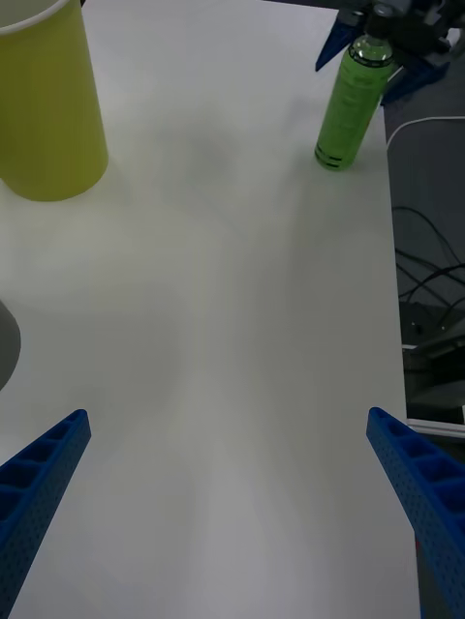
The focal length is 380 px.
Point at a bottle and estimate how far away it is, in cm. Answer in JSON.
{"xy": [362, 75], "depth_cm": 43.3}
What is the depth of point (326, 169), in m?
0.57
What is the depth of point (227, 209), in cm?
53.4
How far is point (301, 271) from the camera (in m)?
0.49
